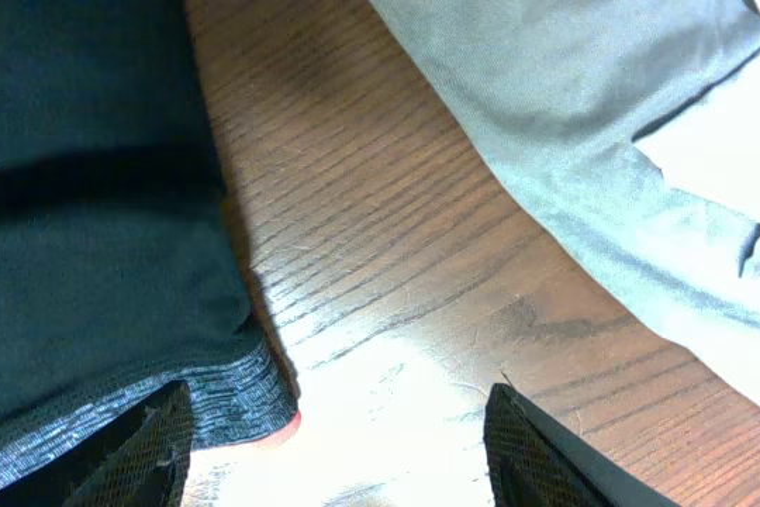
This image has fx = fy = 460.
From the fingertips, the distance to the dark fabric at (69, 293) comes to 12 centimetres.
